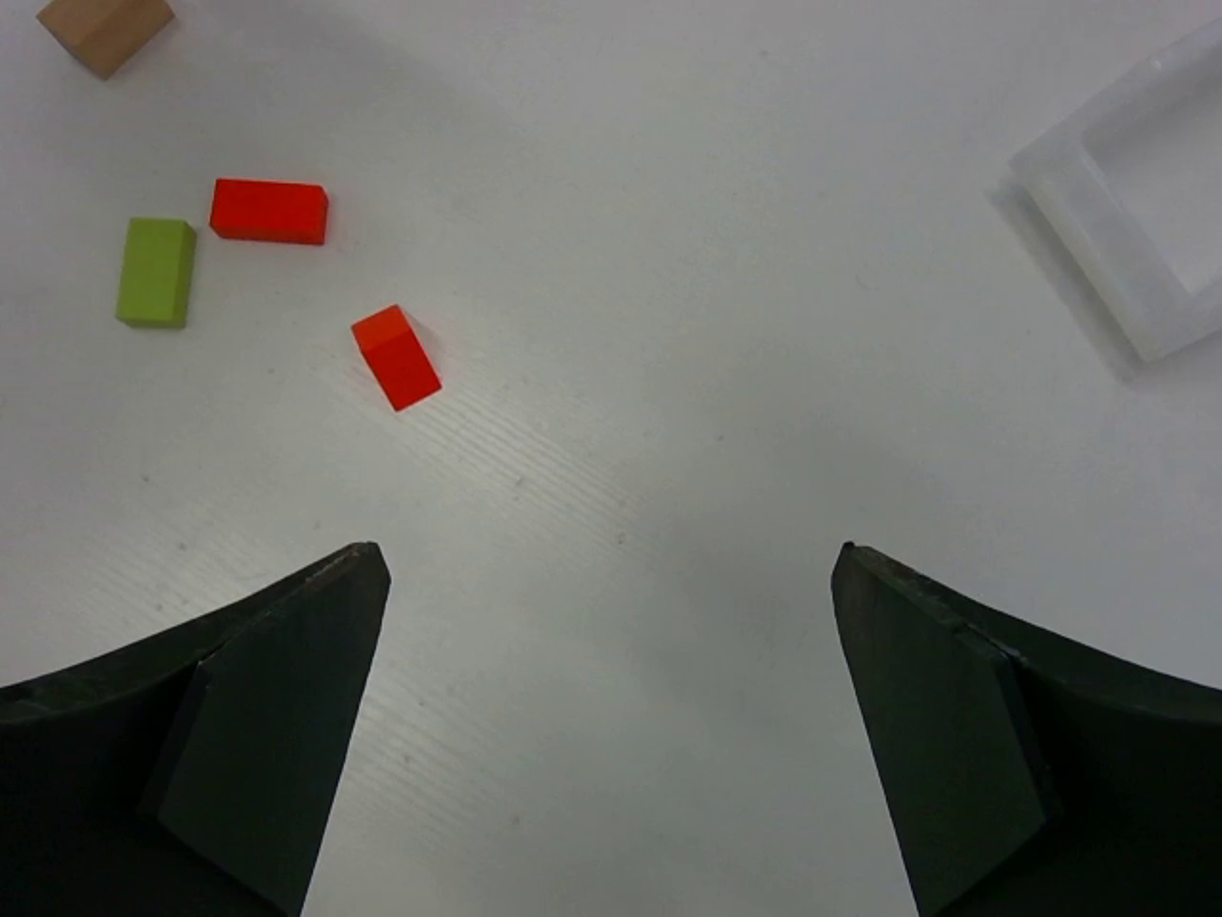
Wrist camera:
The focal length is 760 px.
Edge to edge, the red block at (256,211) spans 27 millimetres.
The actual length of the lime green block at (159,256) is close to 51 millimetres.
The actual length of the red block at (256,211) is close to 52 millimetres.
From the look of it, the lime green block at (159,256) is 344 millimetres from the camera.
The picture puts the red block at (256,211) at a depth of 350 millimetres.
